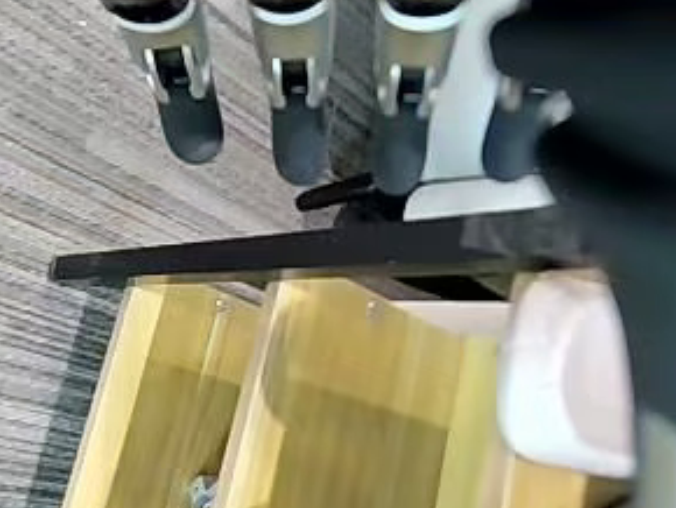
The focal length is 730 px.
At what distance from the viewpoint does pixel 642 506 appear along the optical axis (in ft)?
0.285

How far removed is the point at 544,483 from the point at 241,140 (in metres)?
0.553

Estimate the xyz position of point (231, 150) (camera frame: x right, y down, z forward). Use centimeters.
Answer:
(-10.8, -10.7, 77.2)

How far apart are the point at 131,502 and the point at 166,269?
19.4 cm

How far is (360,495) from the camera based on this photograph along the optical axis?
0.481 m

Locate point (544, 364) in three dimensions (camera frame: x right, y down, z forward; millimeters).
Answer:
(81, 43, 276)

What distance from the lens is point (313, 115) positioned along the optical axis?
0.546 feet

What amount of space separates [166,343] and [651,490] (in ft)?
1.787

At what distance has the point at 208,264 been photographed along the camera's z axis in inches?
18.74

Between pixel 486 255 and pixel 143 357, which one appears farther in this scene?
pixel 143 357

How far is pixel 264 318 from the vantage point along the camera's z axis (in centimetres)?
45.1

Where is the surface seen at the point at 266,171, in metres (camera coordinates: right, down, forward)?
(-0.075, -0.089, 0.800)

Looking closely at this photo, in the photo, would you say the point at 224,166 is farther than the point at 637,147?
Yes

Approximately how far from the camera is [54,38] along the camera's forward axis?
0.654m

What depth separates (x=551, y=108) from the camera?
0.271 ft

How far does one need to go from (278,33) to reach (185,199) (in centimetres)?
60.3

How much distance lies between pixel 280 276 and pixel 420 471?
0.193 meters

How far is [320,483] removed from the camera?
461mm

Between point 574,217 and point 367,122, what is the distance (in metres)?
0.846

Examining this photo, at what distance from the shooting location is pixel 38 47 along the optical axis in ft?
2.116

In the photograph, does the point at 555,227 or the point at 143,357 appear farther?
the point at 143,357

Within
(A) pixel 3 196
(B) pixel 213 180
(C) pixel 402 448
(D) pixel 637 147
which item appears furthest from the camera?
(B) pixel 213 180

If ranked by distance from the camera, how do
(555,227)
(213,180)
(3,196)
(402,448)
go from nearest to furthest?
(555,227) → (402,448) → (3,196) → (213,180)
